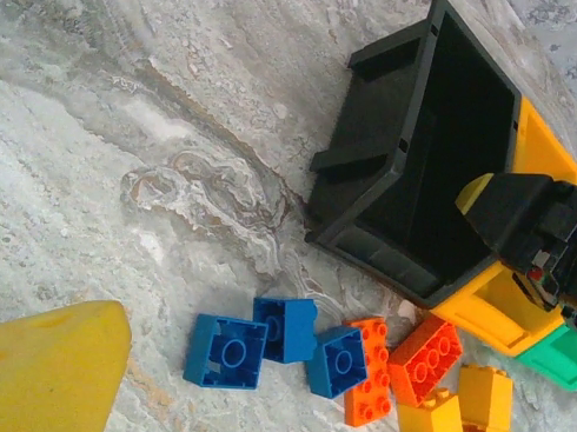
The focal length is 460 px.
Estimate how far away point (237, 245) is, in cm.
26.2
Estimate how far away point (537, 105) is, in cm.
58.4
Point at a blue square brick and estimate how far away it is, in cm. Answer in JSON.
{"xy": [224, 358], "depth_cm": 22.8}
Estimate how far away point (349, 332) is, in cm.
28.0
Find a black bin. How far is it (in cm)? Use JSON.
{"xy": [429, 117], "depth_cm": 38.9}
